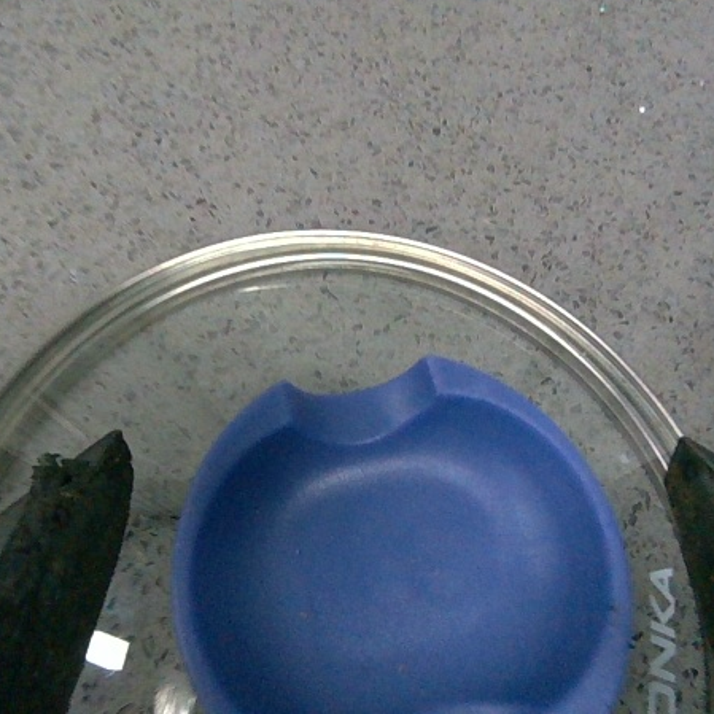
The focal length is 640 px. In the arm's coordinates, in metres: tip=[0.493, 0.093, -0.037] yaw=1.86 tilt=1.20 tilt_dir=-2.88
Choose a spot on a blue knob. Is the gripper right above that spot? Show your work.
Blue knob: pixel (401, 562)
Spot straight below the gripper: (400, 456)
Offset right in the image ~ -0.001 m
Offset up in the image ~ -0.018 m
Image right, in the arm's axes = (cos(yaw), sin(yaw)) = (cos(1.86), sin(1.86)) = (-0.285, 0.958)
Image up, in the arm's axes = (-sin(yaw), cos(yaw)) = (-0.958, -0.285)
Move = offset right * image right + offset up * image up = -0.001 * (-0.285, 0.958) + (-0.018) * (-0.958, -0.285) = (0.018, 0.004) m
Goal = tip + move = (0.493, 0.093) + (0.018, 0.004) = (0.511, 0.097) m
Length of the move = sqrt(0.018**2 + 0.004**2) = 0.018 m
Lined up (within 0.02 m)? 0.018 < 0.02, so yes
